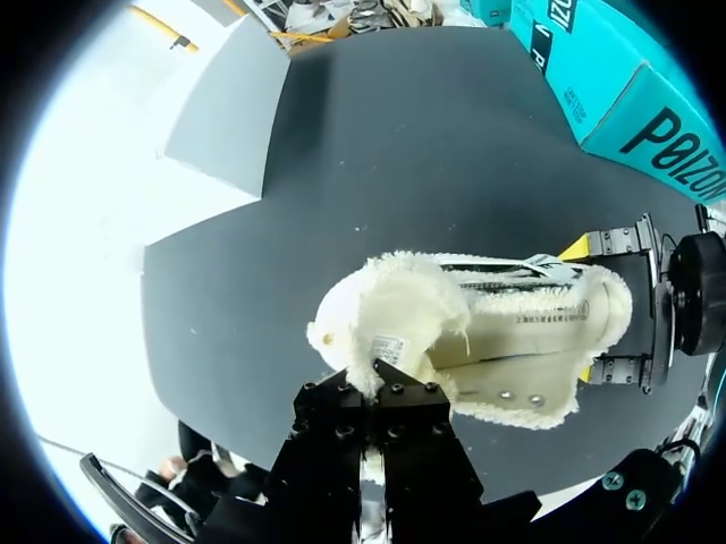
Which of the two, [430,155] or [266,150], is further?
[266,150]

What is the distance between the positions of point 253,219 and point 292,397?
212 millimetres

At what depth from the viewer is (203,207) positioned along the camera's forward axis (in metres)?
0.240

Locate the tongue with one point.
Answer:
[391,312]

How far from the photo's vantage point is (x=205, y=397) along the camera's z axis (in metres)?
0.283

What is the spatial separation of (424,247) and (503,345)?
0.104 metres

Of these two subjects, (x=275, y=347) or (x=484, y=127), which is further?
(x=275, y=347)

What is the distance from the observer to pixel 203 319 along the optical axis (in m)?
0.281

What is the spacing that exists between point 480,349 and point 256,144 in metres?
0.316

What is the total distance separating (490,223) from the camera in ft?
0.615

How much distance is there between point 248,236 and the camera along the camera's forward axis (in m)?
0.259

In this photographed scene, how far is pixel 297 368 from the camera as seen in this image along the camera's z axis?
0.232m

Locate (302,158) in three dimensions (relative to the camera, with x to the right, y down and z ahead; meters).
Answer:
(-0.078, -0.140, 0.244)

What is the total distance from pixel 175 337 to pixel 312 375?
296 mm

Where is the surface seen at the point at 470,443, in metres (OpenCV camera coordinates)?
(0.097, 0.160, 0.178)

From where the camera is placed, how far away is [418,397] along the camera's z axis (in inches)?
3.00

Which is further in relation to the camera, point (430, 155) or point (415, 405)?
point (430, 155)

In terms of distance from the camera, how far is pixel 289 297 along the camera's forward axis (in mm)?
238
